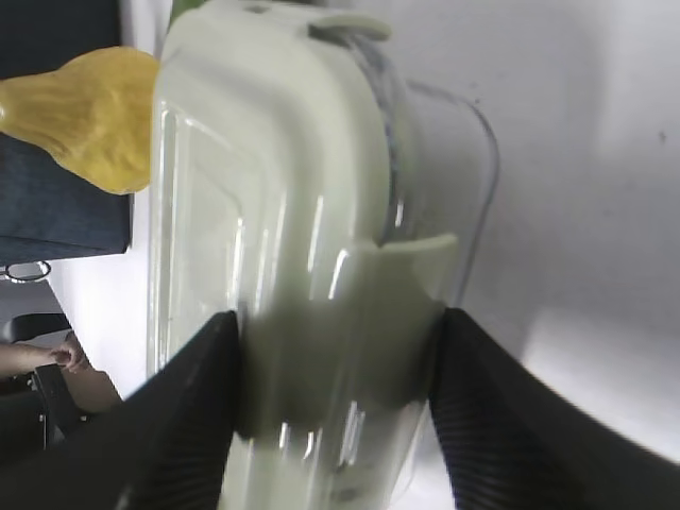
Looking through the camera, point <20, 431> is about 621 millimeters away.
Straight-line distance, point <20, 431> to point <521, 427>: 712 millimeters.
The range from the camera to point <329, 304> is 91 millimeters.
